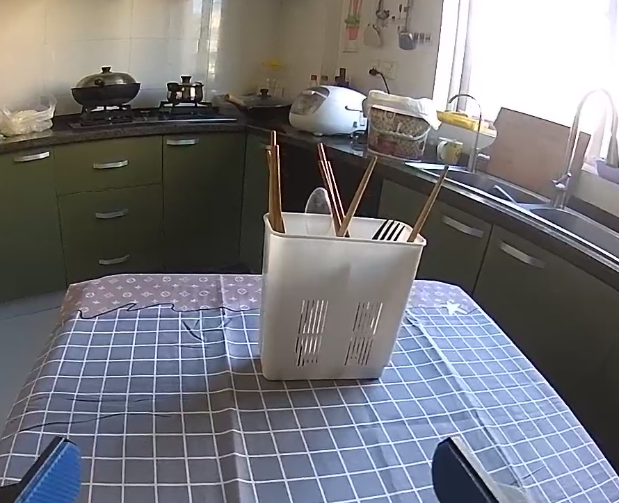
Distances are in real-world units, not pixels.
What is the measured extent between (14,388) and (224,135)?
1385 millimetres

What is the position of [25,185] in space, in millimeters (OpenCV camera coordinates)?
(-1117, -315, 1436)

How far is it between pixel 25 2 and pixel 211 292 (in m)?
2.054

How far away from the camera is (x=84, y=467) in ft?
0.895

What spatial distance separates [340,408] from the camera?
1.281ft

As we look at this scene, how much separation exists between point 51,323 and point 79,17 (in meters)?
1.543

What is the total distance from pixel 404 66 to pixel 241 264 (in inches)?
50.18

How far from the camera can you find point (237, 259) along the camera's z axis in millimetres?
2192

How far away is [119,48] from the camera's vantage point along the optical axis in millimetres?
1911

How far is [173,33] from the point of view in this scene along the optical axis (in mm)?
2051

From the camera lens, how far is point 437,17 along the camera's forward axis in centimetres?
162.6

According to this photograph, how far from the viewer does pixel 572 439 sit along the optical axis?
0.380 metres

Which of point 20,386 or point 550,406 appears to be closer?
point 550,406

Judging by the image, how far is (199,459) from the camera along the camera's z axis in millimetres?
307

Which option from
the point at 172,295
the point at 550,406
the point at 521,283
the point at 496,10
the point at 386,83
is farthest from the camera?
the point at 386,83

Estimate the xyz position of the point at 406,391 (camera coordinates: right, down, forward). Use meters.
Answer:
(0.106, 0.145, 0.429)

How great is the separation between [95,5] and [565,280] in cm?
228.9

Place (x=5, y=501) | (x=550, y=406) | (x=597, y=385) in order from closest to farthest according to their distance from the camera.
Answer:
1. (x=5, y=501)
2. (x=550, y=406)
3. (x=597, y=385)

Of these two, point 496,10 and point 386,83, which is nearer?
point 496,10

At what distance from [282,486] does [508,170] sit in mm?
1440

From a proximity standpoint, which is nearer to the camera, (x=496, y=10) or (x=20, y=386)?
(x=20, y=386)

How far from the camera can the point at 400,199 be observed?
48.95 inches

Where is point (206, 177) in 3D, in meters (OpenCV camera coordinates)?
(-0.464, -0.349, 1.912)
